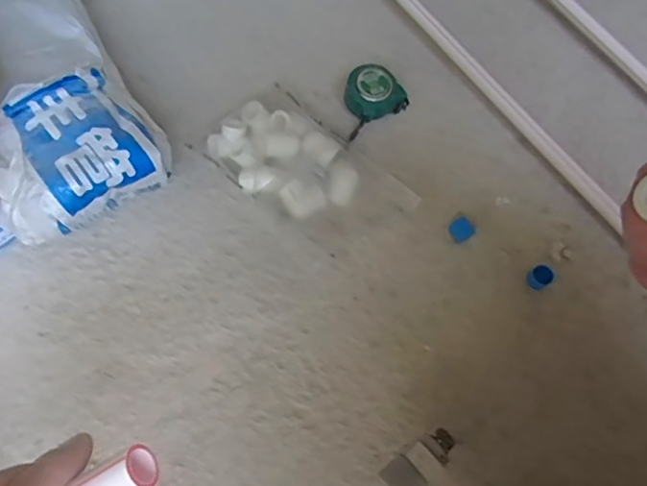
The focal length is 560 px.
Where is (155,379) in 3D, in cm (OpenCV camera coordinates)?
(-17.2, 14.1, 57.8)

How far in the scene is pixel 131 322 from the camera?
0.600 m

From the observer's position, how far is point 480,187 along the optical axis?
0.664 metres

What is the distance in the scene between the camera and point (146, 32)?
0.762m

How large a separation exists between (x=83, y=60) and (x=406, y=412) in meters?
0.499

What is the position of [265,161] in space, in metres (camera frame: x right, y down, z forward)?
(-0.067, -0.094, 0.649)

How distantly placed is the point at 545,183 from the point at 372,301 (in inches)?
10.06

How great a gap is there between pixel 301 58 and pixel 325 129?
0.122 meters

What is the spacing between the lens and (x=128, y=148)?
1.779ft

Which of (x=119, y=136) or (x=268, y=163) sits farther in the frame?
(x=268, y=163)

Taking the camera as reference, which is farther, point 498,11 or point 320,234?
point 498,11

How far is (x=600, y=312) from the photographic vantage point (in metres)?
0.603

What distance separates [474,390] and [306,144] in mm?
325

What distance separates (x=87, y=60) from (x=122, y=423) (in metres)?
0.380

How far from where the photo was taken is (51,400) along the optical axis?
1.872 feet

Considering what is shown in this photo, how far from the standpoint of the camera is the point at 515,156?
0.678 metres

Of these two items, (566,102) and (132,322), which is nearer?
(132,322)

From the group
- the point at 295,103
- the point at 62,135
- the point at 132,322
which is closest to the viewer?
the point at 62,135

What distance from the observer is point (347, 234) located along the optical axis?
2.080 feet

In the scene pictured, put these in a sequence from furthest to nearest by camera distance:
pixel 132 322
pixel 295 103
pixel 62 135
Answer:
pixel 295 103 → pixel 132 322 → pixel 62 135

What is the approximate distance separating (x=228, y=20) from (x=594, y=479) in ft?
2.271

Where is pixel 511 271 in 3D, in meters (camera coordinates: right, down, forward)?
(0.210, 0.032, 0.629)

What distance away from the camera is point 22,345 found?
0.591m
